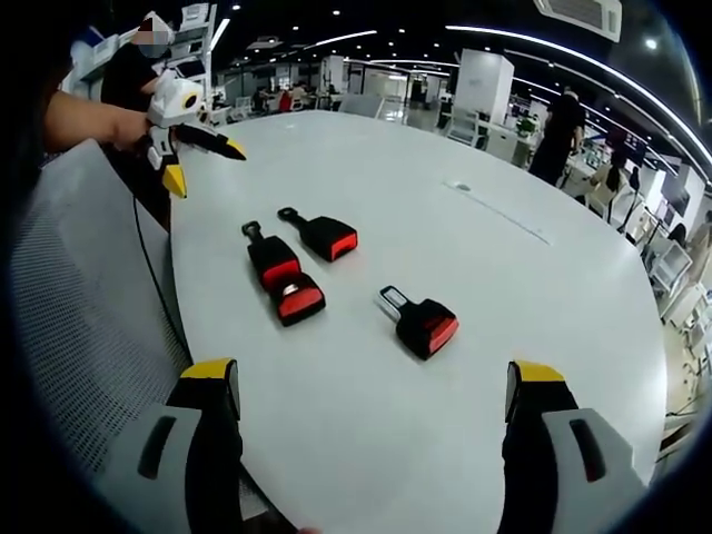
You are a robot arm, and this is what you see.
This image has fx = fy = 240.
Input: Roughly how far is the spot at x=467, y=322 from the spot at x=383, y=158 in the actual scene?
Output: 56.4 centimeters
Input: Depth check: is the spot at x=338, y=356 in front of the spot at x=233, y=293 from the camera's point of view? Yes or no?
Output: yes
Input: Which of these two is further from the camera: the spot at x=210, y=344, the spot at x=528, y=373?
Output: the spot at x=210, y=344
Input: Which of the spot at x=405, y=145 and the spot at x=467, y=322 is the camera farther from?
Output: the spot at x=405, y=145
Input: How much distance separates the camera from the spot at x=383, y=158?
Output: 65.5 centimeters
